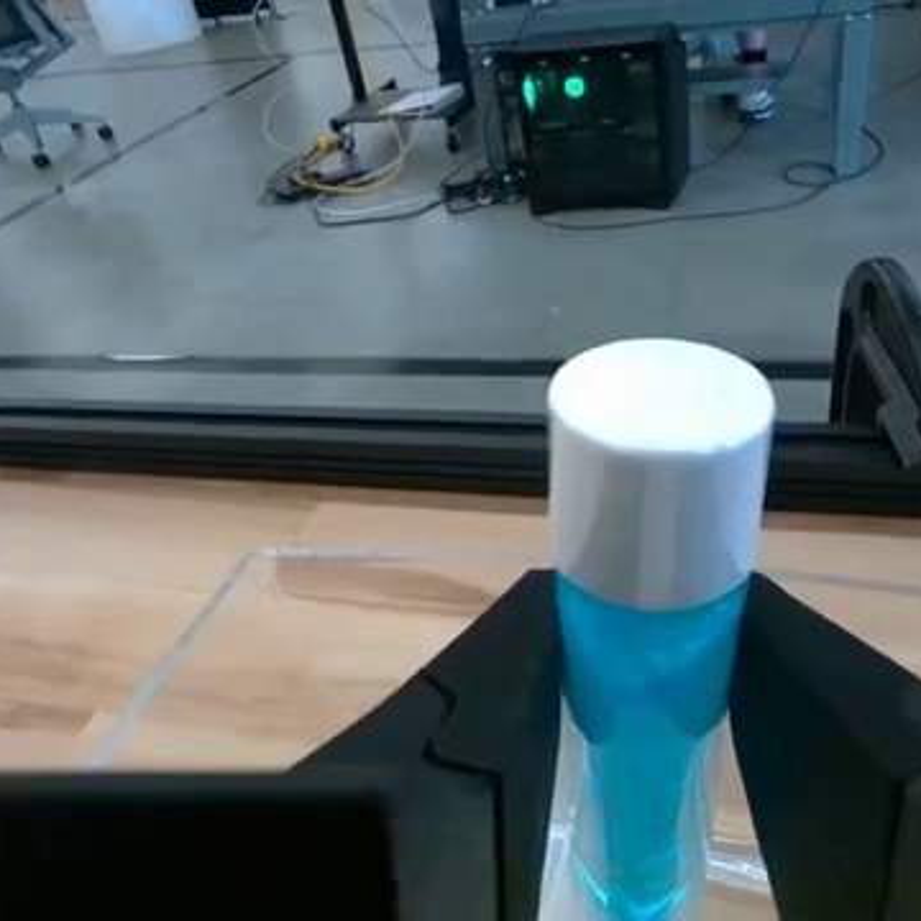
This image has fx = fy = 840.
Query: fingertips—the blue white-capped tube located at (645, 643) distance?
Result: ~0.023 meters
Query: which way to nudge the arm for the black frame rail located at (259, 446), left or right
Result: Left
Query: From the fingertips, how far forward (along the gripper axis) is the black frame rail located at (259, 446)?
Result: ~0.176 meters
